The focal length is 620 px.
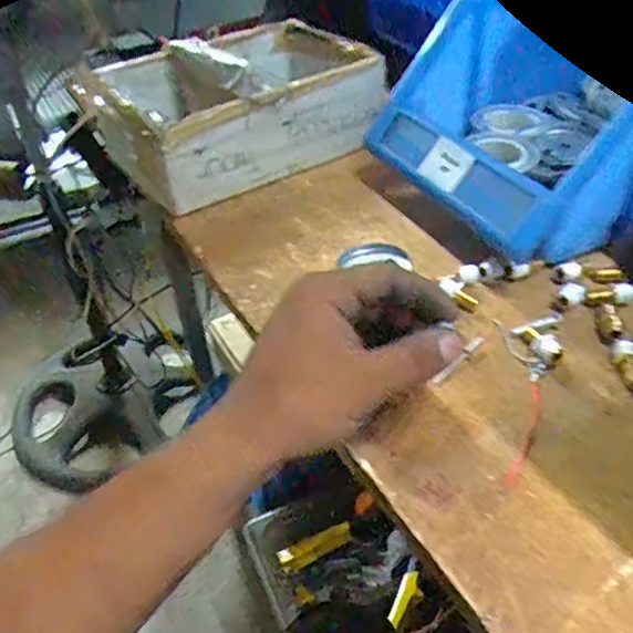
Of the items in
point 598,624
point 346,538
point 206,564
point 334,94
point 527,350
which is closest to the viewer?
point 598,624

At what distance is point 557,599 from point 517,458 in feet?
0.226

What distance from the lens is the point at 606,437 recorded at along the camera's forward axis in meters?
0.312

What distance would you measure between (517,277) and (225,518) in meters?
0.239

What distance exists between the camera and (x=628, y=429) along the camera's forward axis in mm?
315

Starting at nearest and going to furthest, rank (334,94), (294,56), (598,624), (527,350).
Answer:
(598,624) → (527,350) → (334,94) → (294,56)

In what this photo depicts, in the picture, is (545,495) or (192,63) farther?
(192,63)

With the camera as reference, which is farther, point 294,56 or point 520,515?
point 294,56

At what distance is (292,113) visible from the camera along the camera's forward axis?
1.578 feet

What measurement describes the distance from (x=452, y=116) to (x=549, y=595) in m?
0.375

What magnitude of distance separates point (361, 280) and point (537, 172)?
0.779ft

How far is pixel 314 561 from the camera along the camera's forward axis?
871 millimetres

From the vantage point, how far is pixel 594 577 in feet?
0.858

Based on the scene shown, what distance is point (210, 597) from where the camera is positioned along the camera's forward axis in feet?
3.725

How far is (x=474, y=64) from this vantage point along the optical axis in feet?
1.626

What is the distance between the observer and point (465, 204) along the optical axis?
0.422 meters

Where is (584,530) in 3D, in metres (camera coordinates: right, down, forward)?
(0.120, 0.096, 0.278)

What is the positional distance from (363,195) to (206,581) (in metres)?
0.891

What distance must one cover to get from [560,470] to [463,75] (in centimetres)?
33.1

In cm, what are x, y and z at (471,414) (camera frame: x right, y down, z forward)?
(8.2, 5.2, 32.8)

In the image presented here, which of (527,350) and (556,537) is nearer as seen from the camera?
(556,537)

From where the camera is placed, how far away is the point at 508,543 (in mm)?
275

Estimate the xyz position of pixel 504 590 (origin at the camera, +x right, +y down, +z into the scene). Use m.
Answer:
(0.078, 0.115, 0.259)
